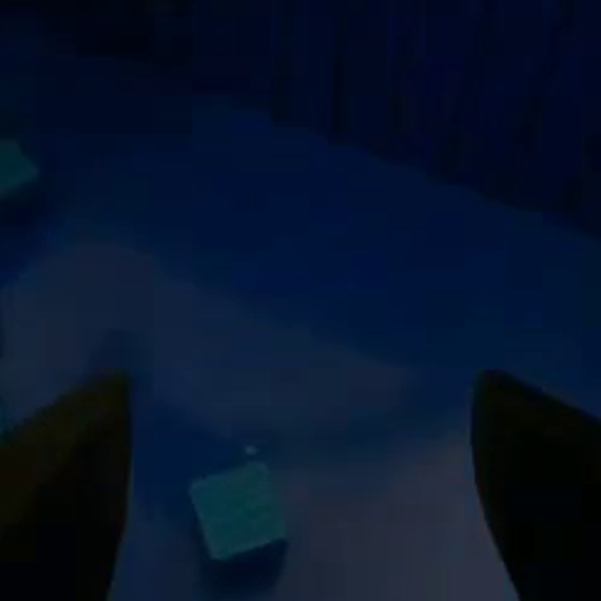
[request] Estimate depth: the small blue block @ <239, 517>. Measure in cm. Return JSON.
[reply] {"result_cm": 27.9}
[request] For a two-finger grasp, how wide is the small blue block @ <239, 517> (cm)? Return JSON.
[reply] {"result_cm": 2.8}
